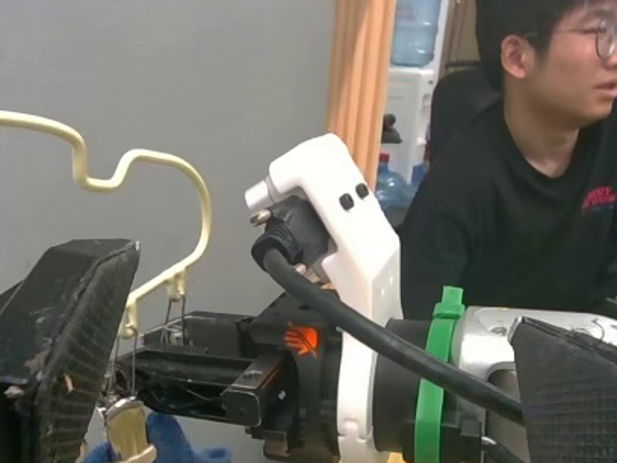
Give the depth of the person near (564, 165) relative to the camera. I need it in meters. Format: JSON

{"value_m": 0.940}

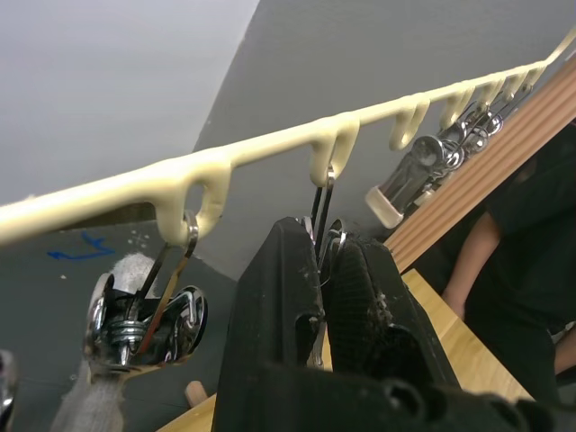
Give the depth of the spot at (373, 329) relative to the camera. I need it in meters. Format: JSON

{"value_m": 0.066}

